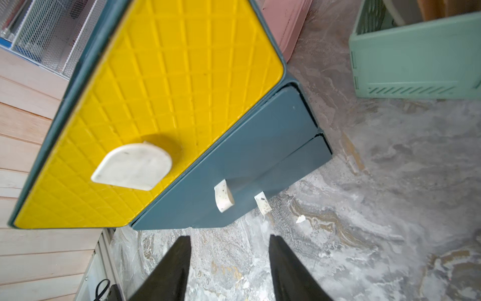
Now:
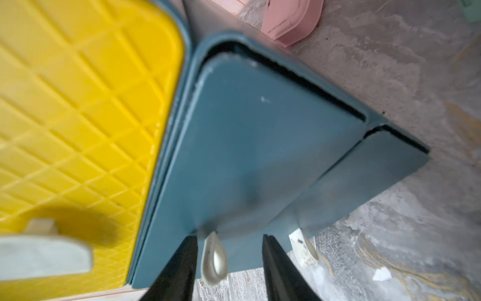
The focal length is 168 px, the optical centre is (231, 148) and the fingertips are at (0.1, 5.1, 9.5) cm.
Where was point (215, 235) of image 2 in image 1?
[225, 182]
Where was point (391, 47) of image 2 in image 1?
[325, 95]
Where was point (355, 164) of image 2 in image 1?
[305, 151]
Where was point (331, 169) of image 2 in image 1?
[296, 152]
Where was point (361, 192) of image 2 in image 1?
[298, 172]
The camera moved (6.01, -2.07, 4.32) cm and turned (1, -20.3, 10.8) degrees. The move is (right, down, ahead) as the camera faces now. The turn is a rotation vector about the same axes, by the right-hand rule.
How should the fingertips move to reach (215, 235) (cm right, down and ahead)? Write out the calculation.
In image 1: (225, 182)
Lens distortion: small
Corrected for the turn = (225, 182) rotated by (-1, 20.3, -10.8) degrees = (294, 182)
Disparity in x = 294 - 215 = 79 px
Pixels from centre = 294 - 231 = 63 px
Depth = (focal length × move right - pixels from centre × move ahead) / disparity = (168 × 6.01 - 63 × 4.32) / 79 = (1009.68 - 272.16) / 79 = 737.52 / 79 = 9.3 cm
Right of the camera ≈ -0.8 cm
Down from the camera ≈ 4.5 cm
From the fingertips = (right, down, depth) - fingertips = (-0.8, 4.5, 9.3) - (0.1, 5.1, 9.5) = (-0.9, -0.6, -0.2) cm
Between the fingers? yes
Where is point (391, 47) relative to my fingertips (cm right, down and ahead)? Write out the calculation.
In image 1: (325, 95)
Lens distortion: small, but non-square pixels can throw off triangulation
Depth by eye ≈ 13.1 cm
Right of the camera ≈ 12.6 cm
Down from the camera ≈ -7.3 cm
From the fingertips = (right, down, depth) - fingertips = (12.6, -7.3, 13.1) - (0.1, 5.1, 9.5) = (12.5, -12.4, 3.6) cm
Between the fingers? no
